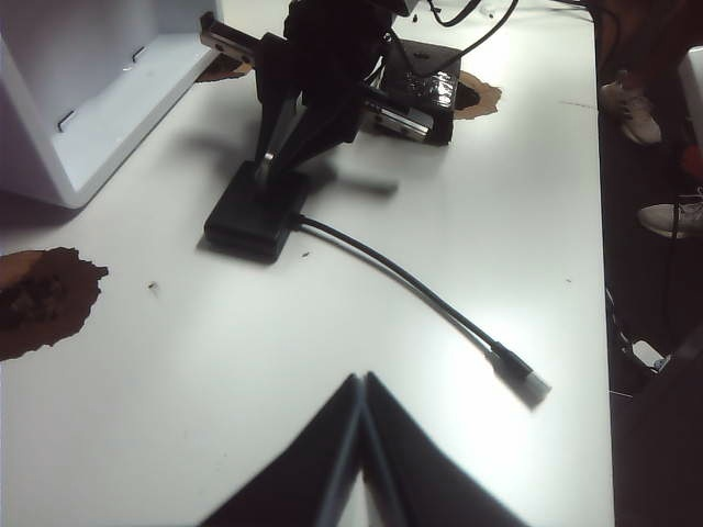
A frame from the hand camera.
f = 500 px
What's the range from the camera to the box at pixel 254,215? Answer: 33.3 cm
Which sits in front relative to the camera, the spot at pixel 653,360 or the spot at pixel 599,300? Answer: the spot at pixel 599,300
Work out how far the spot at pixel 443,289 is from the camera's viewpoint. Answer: 33.1 cm
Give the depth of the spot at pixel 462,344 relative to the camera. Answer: 30.5 cm
